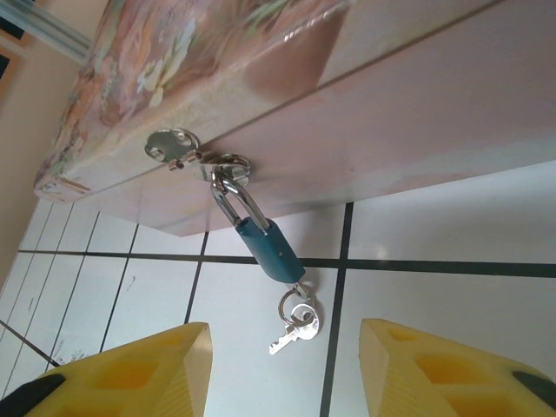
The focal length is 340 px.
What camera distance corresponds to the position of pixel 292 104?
0.291 ft

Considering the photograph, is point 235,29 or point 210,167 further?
point 210,167

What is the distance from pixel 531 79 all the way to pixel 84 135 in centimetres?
16.1

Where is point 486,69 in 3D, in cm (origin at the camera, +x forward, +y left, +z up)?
(7.3, -4.5, 3.1)

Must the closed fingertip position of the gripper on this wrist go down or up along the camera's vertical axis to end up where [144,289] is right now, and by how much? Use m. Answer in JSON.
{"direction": "down", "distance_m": 0.020}

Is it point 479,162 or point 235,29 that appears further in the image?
point 479,162

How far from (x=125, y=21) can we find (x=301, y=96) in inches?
5.42

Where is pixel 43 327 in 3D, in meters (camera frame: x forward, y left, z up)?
(0.351, 0.243, -0.120)

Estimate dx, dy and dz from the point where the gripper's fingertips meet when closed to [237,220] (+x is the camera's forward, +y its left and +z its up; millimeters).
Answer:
(39, 17, 31)

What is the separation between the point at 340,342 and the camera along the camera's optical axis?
0.426 feet

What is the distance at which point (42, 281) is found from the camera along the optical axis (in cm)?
40.7

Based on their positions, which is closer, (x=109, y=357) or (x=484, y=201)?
(x=109, y=357)

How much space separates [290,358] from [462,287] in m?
0.07

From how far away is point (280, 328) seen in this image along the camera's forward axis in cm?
15.1

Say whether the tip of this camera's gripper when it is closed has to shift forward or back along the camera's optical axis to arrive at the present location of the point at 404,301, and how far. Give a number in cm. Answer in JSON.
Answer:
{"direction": "forward", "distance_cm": 2.6}

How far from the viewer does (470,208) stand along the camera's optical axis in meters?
0.12

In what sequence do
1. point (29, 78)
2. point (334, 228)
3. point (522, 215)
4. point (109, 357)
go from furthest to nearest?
point (29, 78)
point (334, 228)
point (522, 215)
point (109, 357)

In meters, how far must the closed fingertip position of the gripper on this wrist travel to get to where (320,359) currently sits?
0.05

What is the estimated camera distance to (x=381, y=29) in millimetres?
65

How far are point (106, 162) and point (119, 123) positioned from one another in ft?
0.05

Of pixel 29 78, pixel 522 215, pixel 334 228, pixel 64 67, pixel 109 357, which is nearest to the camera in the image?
pixel 109 357

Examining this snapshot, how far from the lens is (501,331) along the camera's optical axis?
0.10m

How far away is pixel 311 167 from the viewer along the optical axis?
120mm

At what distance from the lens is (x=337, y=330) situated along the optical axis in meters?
0.13

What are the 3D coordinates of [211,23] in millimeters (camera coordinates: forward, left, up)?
(98, 19, 54)

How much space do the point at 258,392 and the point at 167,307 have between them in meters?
0.09

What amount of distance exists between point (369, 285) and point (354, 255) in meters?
0.01
